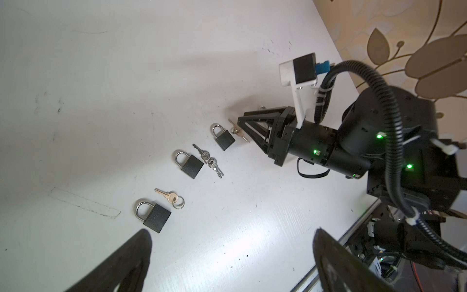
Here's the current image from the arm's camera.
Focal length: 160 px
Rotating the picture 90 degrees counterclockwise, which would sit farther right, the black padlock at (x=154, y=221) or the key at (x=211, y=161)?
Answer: the black padlock
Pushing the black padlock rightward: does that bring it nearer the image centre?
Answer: yes
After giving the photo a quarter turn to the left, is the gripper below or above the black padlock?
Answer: above
